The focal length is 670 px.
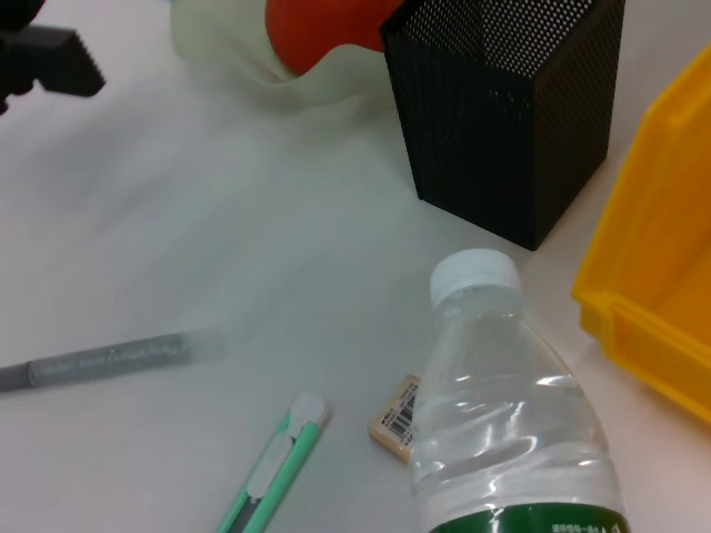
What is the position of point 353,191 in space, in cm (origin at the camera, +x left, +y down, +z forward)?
(0.5, -4.3, 37.3)

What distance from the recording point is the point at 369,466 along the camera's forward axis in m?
0.285

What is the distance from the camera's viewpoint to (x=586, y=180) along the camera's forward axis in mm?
338

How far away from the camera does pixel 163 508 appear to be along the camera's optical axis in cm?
29.3

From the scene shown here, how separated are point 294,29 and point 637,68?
0.196 m

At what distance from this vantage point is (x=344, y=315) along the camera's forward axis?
1.078 ft

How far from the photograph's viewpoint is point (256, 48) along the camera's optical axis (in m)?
0.440

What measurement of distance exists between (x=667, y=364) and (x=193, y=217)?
26.0 cm

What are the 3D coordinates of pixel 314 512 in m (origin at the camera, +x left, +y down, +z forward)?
(0.020, 0.101, 0.279)

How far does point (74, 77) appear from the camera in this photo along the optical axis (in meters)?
0.271

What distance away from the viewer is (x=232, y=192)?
391 millimetres

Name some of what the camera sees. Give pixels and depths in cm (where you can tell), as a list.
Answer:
- eraser (397, 416): 28.2 cm
- bottle (500, 401)

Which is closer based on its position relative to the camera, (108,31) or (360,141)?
(360,141)

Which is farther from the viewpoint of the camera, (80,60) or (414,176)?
(414,176)

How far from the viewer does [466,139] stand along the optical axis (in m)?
0.292

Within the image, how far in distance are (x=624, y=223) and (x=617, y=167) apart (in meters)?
0.130

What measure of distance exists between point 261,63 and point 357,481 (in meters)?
0.271

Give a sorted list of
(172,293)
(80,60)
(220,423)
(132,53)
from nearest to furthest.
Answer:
1. (80,60)
2. (220,423)
3. (172,293)
4. (132,53)
